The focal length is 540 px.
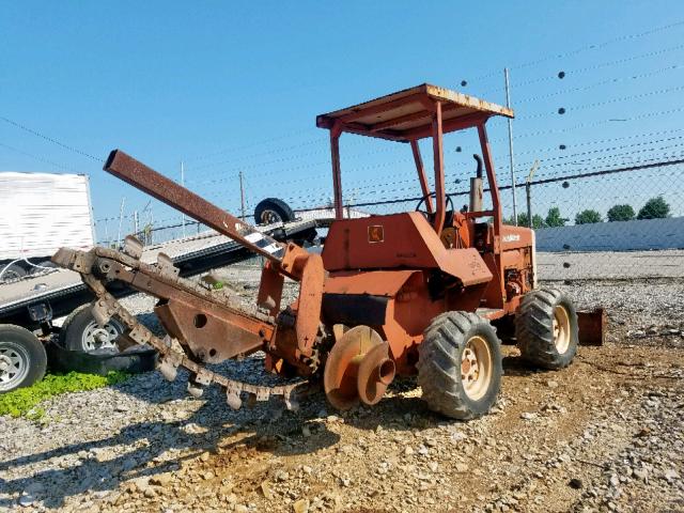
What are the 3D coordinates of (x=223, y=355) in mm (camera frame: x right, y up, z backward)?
(-778, -651, -3549)

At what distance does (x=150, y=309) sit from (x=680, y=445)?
11268mm

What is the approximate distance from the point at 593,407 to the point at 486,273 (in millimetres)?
1438

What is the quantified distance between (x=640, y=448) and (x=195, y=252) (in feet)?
21.2

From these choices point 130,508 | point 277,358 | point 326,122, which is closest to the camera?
point 130,508

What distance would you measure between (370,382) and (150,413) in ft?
8.02

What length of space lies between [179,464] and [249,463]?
510 millimetres

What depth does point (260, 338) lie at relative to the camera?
371 centimetres

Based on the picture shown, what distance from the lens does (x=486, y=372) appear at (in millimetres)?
4473

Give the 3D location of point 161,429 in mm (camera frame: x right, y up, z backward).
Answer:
(-1537, -1473, -4598)

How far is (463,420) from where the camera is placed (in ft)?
13.7

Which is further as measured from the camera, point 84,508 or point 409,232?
point 409,232

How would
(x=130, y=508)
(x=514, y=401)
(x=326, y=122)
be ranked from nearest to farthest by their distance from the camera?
(x=130, y=508) → (x=514, y=401) → (x=326, y=122)

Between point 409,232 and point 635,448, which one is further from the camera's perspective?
point 409,232

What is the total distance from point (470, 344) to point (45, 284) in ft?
21.0

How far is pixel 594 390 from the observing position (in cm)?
491

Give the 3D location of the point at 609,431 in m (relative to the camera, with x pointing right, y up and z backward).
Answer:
(1.96, -1.28, -3.95)

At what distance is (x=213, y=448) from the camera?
4090 mm

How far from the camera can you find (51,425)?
16.5 ft

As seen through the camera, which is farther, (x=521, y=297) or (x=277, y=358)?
(x=521, y=297)

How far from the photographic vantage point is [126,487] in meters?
3.49

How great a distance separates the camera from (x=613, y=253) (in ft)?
70.3

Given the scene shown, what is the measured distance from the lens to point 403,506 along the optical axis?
3141 millimetres
